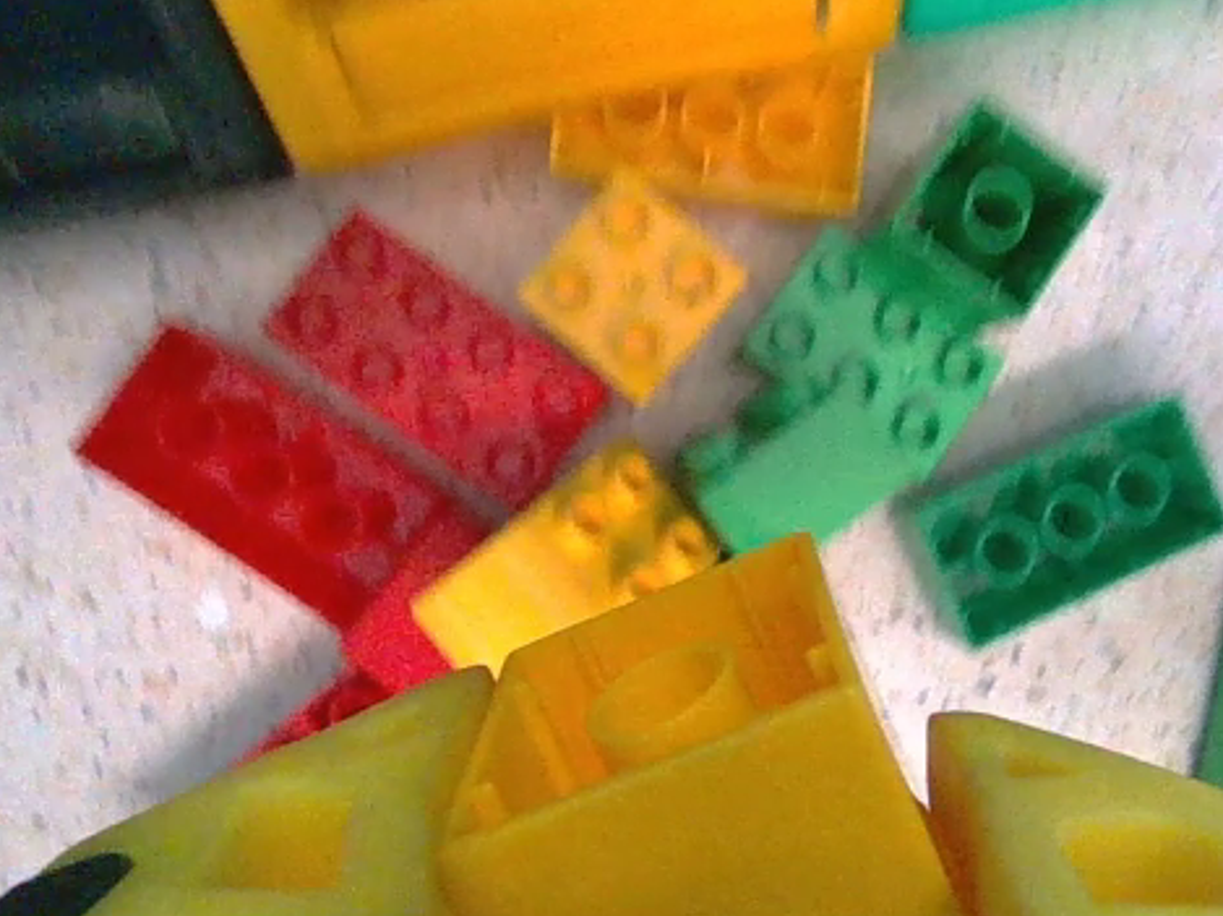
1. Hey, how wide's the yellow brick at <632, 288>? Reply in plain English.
Probably around 3.1 cm.
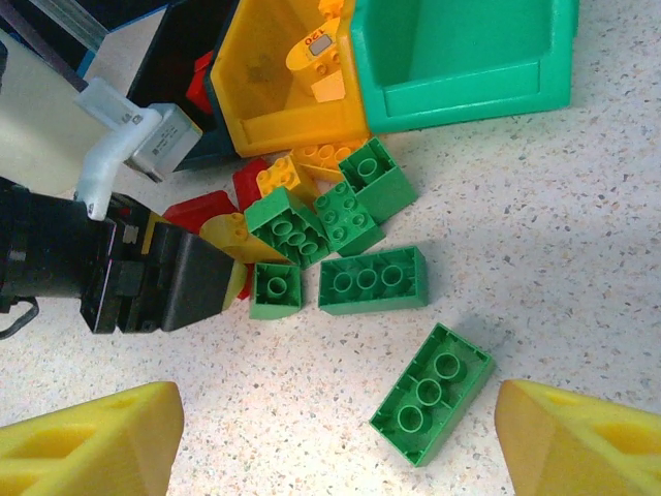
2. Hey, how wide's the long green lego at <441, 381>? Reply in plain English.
Probably around 3.4 cm.
